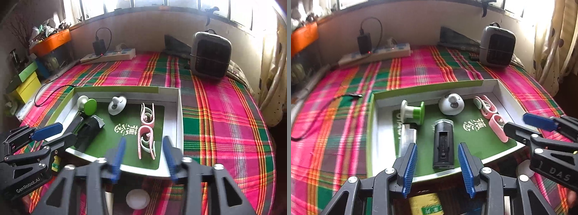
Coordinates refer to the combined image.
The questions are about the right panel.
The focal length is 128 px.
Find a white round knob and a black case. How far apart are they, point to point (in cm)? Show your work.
White round knob: at (451, 107), depth ≈ 20.1 cm
Black case: at (443, 144), depth ≈ 15.1 cm
Offset in the image plane ≈ 4.9 cm
Depth offset = 20.1 - 15.1 = 5.0 cm
Straight-line distance = sqrt(offset in the image plane^2 + depth offset^2) = sqrt(4.9^2 + 5.0^2) = 7.0 cm
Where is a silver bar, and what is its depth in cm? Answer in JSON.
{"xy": [407, 138], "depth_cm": 16.5}
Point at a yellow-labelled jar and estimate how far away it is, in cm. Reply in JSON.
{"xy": [427, 208], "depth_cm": 9.3}
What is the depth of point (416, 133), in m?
0.176
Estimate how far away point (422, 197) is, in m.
0.100
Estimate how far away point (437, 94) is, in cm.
22.3
